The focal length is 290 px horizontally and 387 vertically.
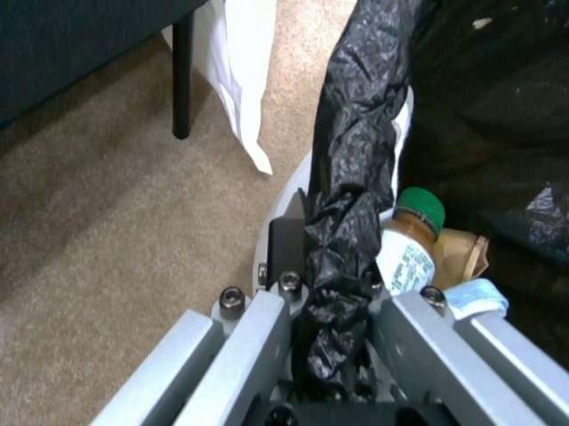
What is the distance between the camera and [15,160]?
36.7cm

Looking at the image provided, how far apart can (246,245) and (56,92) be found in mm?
267

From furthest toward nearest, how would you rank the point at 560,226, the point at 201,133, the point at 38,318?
the point at 201,133, the point at 38,318, the point at 560,226

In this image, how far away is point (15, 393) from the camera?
11.67 inches

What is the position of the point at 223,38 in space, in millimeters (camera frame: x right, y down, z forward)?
(-76, -167, 367)

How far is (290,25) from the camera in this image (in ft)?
2.13

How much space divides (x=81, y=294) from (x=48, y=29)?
24.2cm

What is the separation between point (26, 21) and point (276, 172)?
35.1 cm

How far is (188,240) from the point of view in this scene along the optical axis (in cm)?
40.5

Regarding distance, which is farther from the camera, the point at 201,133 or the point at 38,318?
the point at 201,133

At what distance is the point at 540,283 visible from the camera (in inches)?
8.20

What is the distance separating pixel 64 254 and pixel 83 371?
0.11 metres

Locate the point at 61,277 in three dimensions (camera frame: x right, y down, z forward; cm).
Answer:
(-26.5, 5.8, 34.2)

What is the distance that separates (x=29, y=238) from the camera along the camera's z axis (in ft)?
1.13

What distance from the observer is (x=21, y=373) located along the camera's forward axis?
0.30 metres

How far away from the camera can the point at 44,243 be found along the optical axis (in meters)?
0.35

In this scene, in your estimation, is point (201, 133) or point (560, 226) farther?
point (201, 133)

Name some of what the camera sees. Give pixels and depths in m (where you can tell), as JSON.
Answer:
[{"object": "brown paper bag", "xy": [462, 254], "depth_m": 0.243}, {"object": "green-capped bottle", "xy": [415, 236]}]
